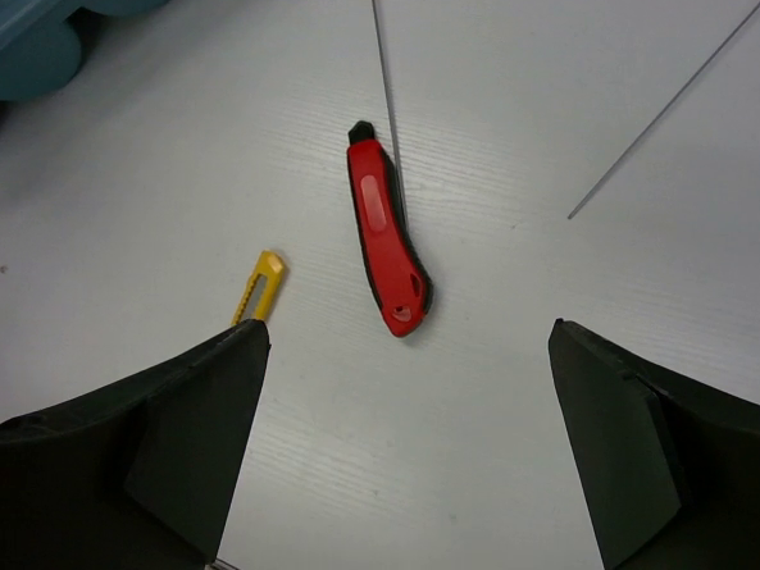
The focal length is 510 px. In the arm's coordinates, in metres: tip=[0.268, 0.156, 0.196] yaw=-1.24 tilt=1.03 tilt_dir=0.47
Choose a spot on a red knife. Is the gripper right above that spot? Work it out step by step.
Red knife: at (386, 244)
Spot straight below the gripper: (477, 335)
Gap right in the picture ≈ -0.057 m
Gap up in the picture ≈ 0.061 m
Picture right, in the arm's axes = (cos(yaw), sin(yaw)) = (cos(-1.24), sin(-1.24)) = (0.325, -0.946)
Picture up, in the arm's axes = (-sin(yaw), cos(yaw)) = (0.946, 0.325)
Move = gap right × picture right + gap up × picture up = -0.057 × (0.325, -0.946) + 0.061 × (0.946, 0.325) = (0.039, 0.074) m
New position = tip + move = (0.268, 0.156) + (0.039, 0.074) = (0.307, 0.230) m
Distance to move = √(0.039² + 0.074²) = 0.084 m
Lined up (within 0.02 m)? 0.084 ≥ 0.02, so no
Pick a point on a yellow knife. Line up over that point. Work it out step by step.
Yellow knife: at (259, 286)
Spot straight below the gripper: (477, 335)
Gap right in the picture ≈ -0.159 m
Gap up in the picture ≈ 0.038 m
Picture right, in the arm's axes = (cos(yaw), sin(yaw)) = (cos(-1.24), sin(-1.24)) = (0.325, -0.946)
Picture up, in the arm's axes = (-sin(yaw), cos(yaw)) = (0.946, 0.325)
Move = gap right × picture right + gap up × picture up = -0.159 × (0.325, -0.946) + 0.038 × (0.946, 0.325) = (-0.016, 0.163) m
New position = tip + move = (0.268, 0.156) + (-0.016, 0.163) = (0.252, 0.319) m
Distance to move = √((-0.016)² + 0.163²) = 0.164 m
Lined up before the move (within 0.02 m)? 0.164 ≥ 0.02, so no
